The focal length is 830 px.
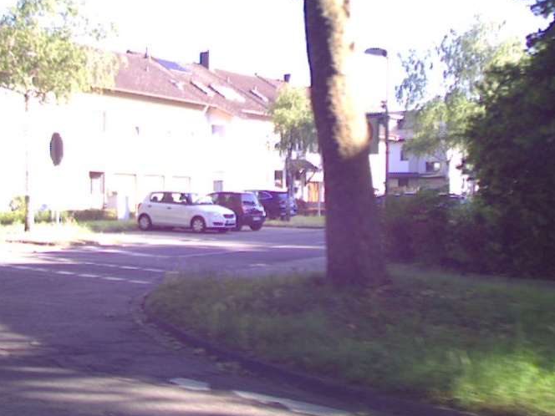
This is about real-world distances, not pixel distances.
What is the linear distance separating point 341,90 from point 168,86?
41.8 meters

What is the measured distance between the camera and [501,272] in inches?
582

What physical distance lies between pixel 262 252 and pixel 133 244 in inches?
157

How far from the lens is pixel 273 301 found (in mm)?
8748

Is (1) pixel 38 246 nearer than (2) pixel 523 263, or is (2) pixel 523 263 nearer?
(2) pixel 523 263

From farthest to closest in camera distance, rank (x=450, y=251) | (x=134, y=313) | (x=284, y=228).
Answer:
1. (x=284, y=228)
2. (x=450, y=251)
3. (x=134, y=313)

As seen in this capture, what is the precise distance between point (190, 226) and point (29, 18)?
391 inches

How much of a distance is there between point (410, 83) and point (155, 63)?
713 inches

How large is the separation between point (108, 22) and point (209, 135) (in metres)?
27.0

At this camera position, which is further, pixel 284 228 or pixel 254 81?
pixel 254 81

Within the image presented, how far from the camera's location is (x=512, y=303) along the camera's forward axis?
888 centimetres

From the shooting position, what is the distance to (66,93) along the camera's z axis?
2278 cm

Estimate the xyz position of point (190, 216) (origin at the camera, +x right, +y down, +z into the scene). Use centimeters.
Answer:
(-310, 29, 2911)

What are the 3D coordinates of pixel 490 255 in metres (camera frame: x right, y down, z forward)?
(3.54, 0.77, 14.63)

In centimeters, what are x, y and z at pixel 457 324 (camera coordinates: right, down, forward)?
(165, 105, 803)

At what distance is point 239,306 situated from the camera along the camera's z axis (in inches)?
345

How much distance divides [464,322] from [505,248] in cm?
747

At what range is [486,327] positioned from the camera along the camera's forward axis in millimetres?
7986

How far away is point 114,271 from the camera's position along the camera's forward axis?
55.0 feet

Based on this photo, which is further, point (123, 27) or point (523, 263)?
point (123, 27)

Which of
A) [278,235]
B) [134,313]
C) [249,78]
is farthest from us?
[249,78]

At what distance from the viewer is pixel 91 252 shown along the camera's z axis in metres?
21.0

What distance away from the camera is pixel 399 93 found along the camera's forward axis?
59068mm
